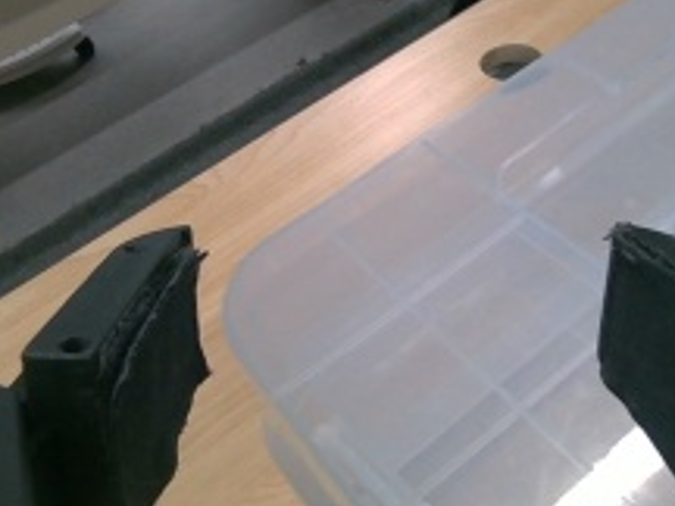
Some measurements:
how far the surface at (239, 188) from the surface at (107, 307)
In millimeters, please. Number only. Answer: 426
how far the surface at (207, 307) from the surface at (460, 23)
In millimeters, please. Number only. Answer: 337
how far the surface at (120, 32) from the surface at (267, 126)
In millimeters, please. Number only. Answer: 699
Please compare the surface at (239, 188) and the surface at (207, 307) and say which is nearer to the camera. Answer: surface at (207, 307)
Given the surface at (120, 32) and the surface at (460, 23), return the one farther from the camera. Answer: surface at (120, 32)
